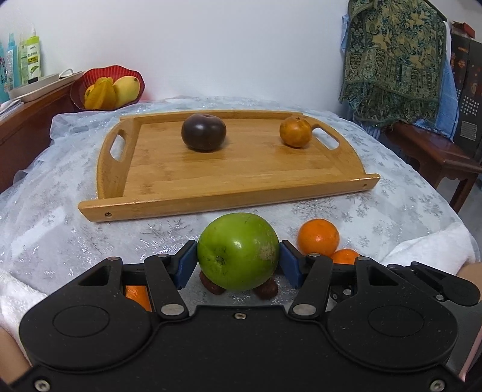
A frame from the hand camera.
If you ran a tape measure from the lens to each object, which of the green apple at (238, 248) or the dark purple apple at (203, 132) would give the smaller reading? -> the green apple
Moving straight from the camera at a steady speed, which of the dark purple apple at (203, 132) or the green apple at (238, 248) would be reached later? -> the dark purple apple
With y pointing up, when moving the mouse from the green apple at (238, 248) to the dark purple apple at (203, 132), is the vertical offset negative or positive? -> positive
